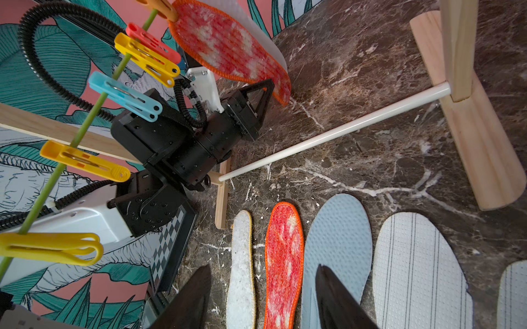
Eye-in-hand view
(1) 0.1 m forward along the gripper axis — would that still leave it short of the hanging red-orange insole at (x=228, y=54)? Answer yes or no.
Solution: Yes.
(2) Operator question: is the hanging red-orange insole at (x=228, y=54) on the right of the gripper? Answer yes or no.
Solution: No.
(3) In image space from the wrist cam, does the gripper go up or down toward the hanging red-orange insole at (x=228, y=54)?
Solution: Up.
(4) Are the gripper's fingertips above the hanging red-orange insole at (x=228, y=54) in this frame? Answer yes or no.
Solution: No.
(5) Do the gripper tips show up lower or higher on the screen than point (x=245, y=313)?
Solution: Higher.
